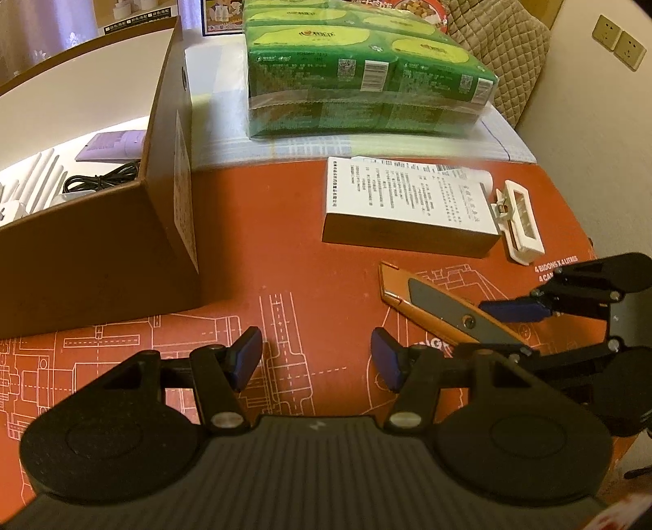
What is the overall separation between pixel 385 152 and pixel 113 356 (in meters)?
0.299

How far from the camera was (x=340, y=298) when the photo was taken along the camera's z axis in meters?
0.209

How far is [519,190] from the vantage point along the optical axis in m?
0.258

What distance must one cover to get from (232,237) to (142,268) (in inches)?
3.68

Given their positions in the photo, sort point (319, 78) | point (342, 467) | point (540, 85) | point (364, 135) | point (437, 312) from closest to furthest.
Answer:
1. point (342, 467)
2. point (437, 312)
3. point (319, 78)
4. point (364, 135)
5. point (540, 85)

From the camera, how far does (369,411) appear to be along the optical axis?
171mm

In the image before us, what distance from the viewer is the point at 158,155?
11.7cm

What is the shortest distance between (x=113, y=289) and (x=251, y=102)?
0.191m

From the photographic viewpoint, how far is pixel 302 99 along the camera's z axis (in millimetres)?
247

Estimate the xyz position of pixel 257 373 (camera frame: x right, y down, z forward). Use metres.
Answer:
(-0.037, 0.071, 0.177)

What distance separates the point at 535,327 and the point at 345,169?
0.212 metres

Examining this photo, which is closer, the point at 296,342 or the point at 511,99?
the point at 296,342

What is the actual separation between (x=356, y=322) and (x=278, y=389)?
0.225 ft

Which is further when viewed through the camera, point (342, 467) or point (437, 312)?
point (437, 312)

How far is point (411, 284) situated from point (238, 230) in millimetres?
134

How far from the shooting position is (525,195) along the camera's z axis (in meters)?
0.256

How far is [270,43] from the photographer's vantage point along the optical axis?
21.2cm

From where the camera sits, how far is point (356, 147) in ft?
0.946

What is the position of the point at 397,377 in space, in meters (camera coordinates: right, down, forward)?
(0.030, 0.044, 0.104)

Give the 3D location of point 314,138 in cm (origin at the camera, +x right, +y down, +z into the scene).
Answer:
(-0.4, -11.9, 28.6)

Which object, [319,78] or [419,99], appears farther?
[419,99]

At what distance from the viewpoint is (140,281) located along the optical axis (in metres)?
0.145

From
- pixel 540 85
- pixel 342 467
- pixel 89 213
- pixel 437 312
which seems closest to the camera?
pixel 342 467
